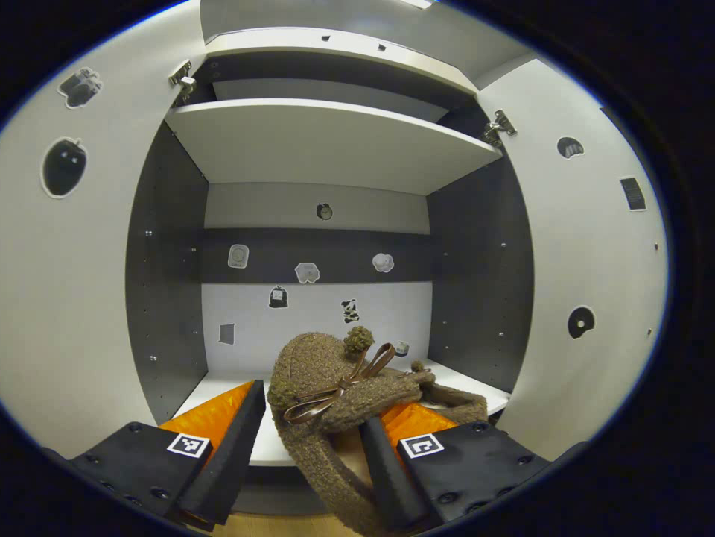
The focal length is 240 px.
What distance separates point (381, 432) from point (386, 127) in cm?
38.1

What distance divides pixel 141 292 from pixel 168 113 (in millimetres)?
264

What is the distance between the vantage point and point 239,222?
430mm

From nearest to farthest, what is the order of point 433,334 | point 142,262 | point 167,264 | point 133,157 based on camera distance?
1. point 133,157
2. point 142,262
3. point 167,264
4. point 433,334

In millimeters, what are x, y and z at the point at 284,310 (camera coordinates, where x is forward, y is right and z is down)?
(457, -145, 97)

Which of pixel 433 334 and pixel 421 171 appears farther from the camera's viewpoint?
pixel 433 334

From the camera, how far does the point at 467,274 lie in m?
0.461

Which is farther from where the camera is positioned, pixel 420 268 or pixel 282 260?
pixel 420 268

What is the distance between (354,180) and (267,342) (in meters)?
0.434

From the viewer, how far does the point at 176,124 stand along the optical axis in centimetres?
19.9

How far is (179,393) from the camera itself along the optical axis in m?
0.234

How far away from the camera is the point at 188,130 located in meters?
0.223

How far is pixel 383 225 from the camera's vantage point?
53.8 cm

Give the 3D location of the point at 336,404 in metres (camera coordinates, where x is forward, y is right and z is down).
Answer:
(0.102, -0.007, 0.078)

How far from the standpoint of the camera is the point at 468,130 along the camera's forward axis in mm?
371

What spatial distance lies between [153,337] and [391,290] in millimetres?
467

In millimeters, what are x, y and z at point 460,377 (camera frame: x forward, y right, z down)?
(419, 229, 251)

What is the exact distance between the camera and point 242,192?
1.416 feet

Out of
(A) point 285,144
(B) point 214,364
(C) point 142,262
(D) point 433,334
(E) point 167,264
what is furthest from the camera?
(D) point 433,334

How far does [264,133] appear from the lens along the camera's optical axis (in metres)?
0.282

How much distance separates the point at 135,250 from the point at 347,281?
0.399 meters

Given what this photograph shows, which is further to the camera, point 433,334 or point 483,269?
point 433,334

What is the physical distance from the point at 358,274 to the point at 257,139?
0.358 meters
